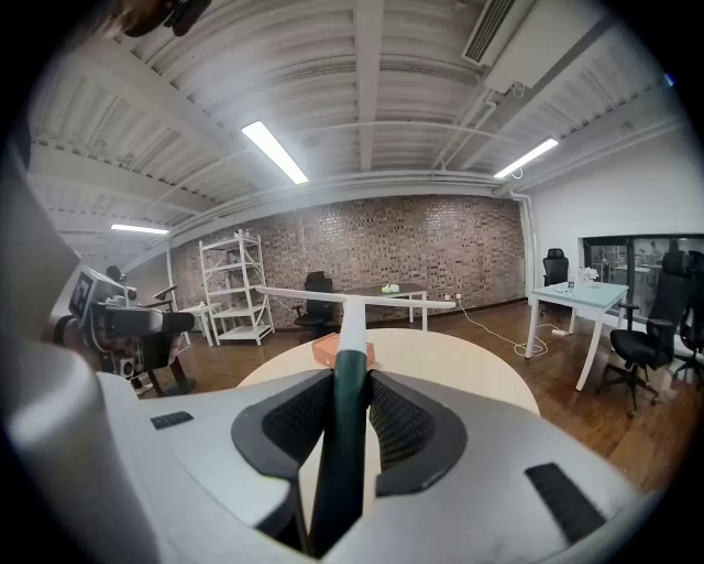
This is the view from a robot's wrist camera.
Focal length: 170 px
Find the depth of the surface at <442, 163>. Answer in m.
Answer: Approx. 2.195m
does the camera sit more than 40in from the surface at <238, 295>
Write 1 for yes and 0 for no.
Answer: 1
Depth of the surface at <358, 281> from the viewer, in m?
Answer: Approx. 2.940m
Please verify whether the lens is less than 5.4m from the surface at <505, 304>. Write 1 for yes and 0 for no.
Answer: 1
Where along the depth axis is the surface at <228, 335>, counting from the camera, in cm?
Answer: Approx. 246.7cm
